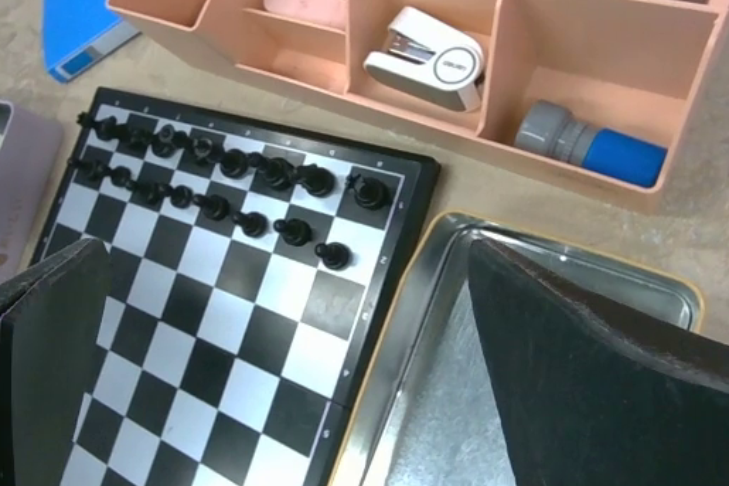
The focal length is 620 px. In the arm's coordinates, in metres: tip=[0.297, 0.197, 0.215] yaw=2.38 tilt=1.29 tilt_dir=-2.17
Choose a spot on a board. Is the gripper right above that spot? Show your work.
Board: pixel (238, 333)
Spot straight below the gripper: (471, 332)
Gap right in the picture ≈ -0.136 m
Gap up in the picture ≈ 0.007 m
Picture right, in the arm's axes = (cos(yaw), sin(yaw)) = (cos(2.38), sin(2.38)) = (-0.724, 0.690)
Picture up, in the arm's axes = (-sin(yaw), cos(yaw)) = (-0.690, -0.724)
Move = gap right × picture right + gap up × picture up = -0.136 × (-0.724, 0.690) + 0.007 × (-0.690, -0.724) = (0.094, -0.099) m
New position = tip + move = (0.297, 0.197) + (0.094, -0.099) = (0.391, 0.098) m
Distance to move = √(0.094² + (-0.099)²) = 0.137 m
Lined up (within 0.02 m)? 0.137 ≥ 0.02, so no
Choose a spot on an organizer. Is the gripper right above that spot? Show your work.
Organizer: pixel (605, 51)
Spot straight below the gripper: (471, 332)
Gap right in the picture ≈ 0.080 m
Gap up in the picture ≈ 0.122 m
Picture right, in the arm's axes = (cos(yaw), sin(yaw)) = (cos(2.38), sin(2.38)) = (-0.724, 0.690)
Picture up, in the arm's axes = (-sin(yaw), cos(yaw)) = (-0.690, -0.724)
Move = gap right × picture right + gap up × picture up = 0.080 × (-0.724, 0.690) + 0.122 × (-0.690, -0.724) = (-0.142, -0.033) m
New position = tip + move = (0.297, 0.197) + (-0.142, -0.033) = (0.155, 0.164) m
Distance to move = √((-0.142)² + (-0.033)²) = 0.146 m
Lined up (within 0.02 m)? 0.146 ≥ 0.02, so no
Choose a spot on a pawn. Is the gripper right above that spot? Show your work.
Pawn: pixel (333, 252)
Spot straight below the gripper: (471, 332)
Gap right in the picture ≈ -0.070 m
Gap up in the picture ≈ 0.046 m
Picture right, in the arm's axes = (cos(yaw), sin(yaw)) = (cos(2.38), sin(2.38)) = (-0.724, 0.690)
Picture up, in the arm's axes = (-sin(yaw), cos(yaw)) = (-0.690, -0.724)
Move = gap right × picture right + gap up × picture up = -0.070 × (-0.724, 0.690) + 0.046 × (-0.690, -0.724) = (0.019, -0.082) m
New position = tip + move = (0.297, 0.197) + (0.019, -0.082) = (0.316, 0.115) m
Distance to move = √(0.019² + (-0.082)²) = 0.084 m
Lined up (within 0.02 m)? 0.084 ≥ 0.02, so no
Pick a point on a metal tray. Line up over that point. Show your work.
Metal tray: pixel (421, 465)
Spot straight below the gripper: (471, 332)
Gap right in the picture ≈ -0.035 m
Gap up in the picture ≈ -0.063 m
Picture right, in the arm's axes = (cos(yaw), sin(yaw)) = (cos(2.38), sin(2.38)) = (-0.724, 0.690)
Picture up, in the arm's axes = (-sin(yaw), cos(yaw)) = (-0.690, -0.724)
Move = gap right × picture right + gap up × picture up = -0.035 × (-0.724, 0.690) + (-0.063) × (-0.690, -0.724) = (0.069, 0.021) m
New position = tip + move = (0.297, 0.197) + (0.069, 0.021) = (0.366, 0.218) m
Distance to move = √(0.069² + 0.021²) = 0.072 m
Lined up before moving (within 0.02 m)? 0.072 ≥ 0.02, so no
